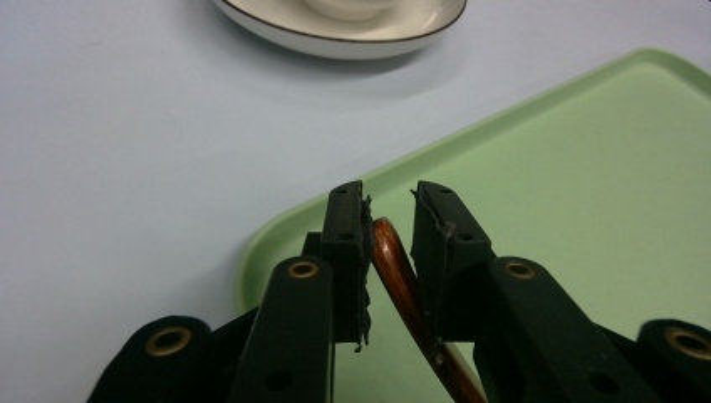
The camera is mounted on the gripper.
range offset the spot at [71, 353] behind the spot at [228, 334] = 0.051 m
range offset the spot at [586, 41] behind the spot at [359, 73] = 0.081 m
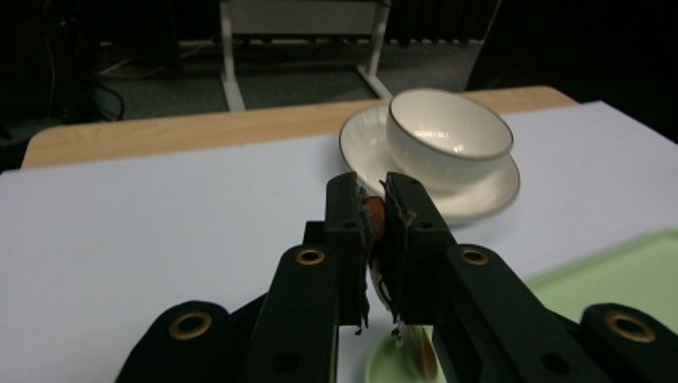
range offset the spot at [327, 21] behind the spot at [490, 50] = 0.237 m
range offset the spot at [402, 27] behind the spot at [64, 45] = 1.096 m
